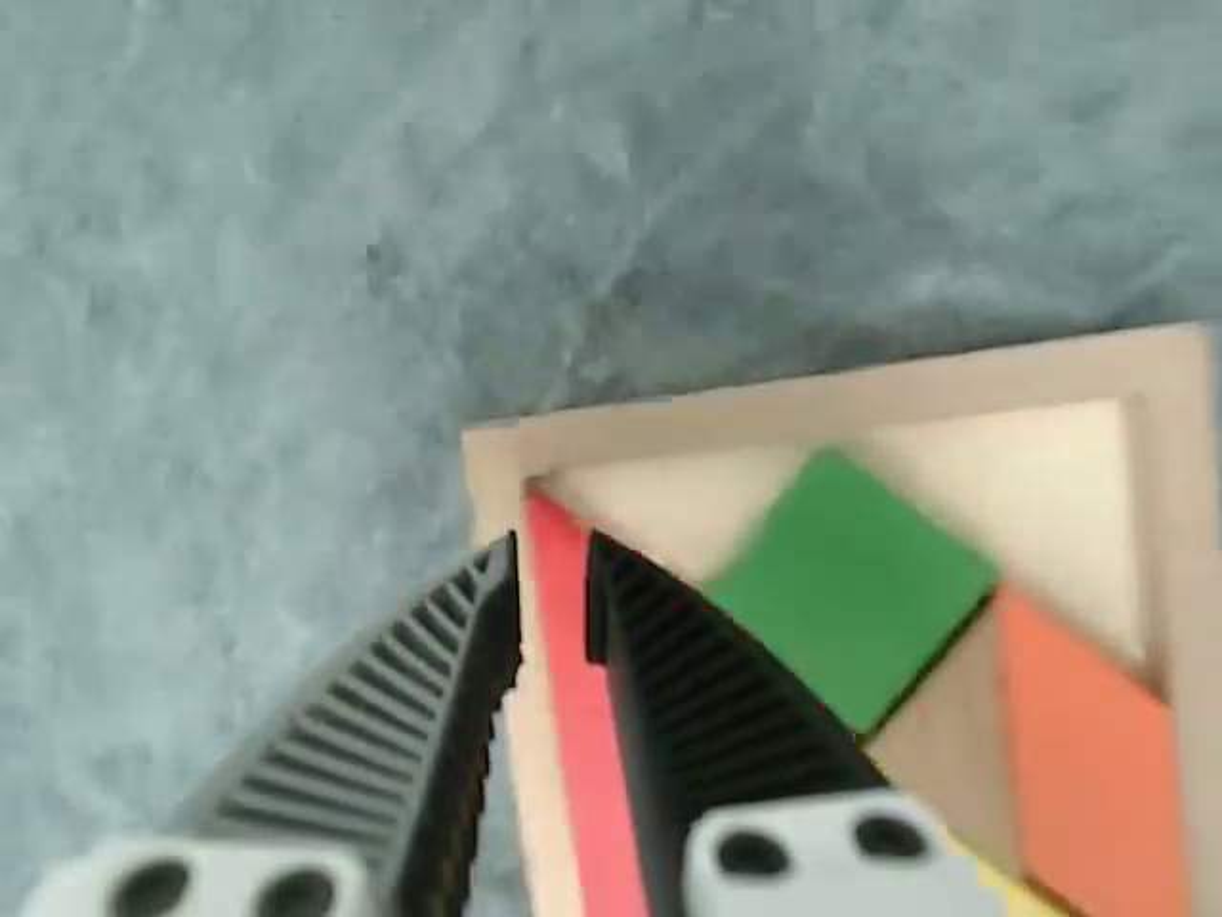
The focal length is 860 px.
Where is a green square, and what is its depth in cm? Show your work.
Pixel: (850, 583)
Endpoints: (766, 515), (936, 660)
Apparent size = sqrt((936 - 766)**2 + (660 - 515)**2) = 223 px
True size ~ 3.8 cm
Depth = focal length * true size / apparent size = 860 * 3.8 / 223 = 14.7 cm
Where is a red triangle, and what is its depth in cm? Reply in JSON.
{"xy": [564, 726], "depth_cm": 15.7}
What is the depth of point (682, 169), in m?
0.155
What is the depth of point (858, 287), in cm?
15.2
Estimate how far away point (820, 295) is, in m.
0.153
